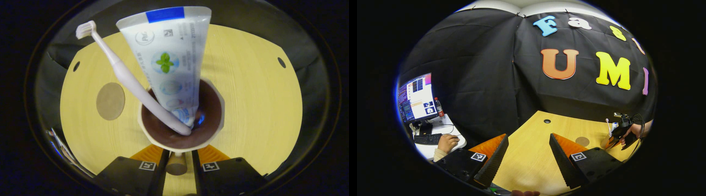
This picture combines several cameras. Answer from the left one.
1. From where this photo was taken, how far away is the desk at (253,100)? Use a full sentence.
The distance between the camera and the desk at (253,100) comes out to 0.180 m.
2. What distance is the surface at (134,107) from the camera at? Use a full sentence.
The surface at (134,107) lies at roughly 0.190 m from the camera.
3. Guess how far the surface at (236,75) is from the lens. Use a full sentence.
In this image, the depth of the surface at (236,75) is roughly 0.200 m.
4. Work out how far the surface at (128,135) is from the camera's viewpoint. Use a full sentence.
From where the picture was taken, the surface at (128,135) is about 0.174 m away.
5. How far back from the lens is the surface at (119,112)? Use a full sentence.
Seen from the camera, the surface at (119,112) lies at a depth of 0.188 m.
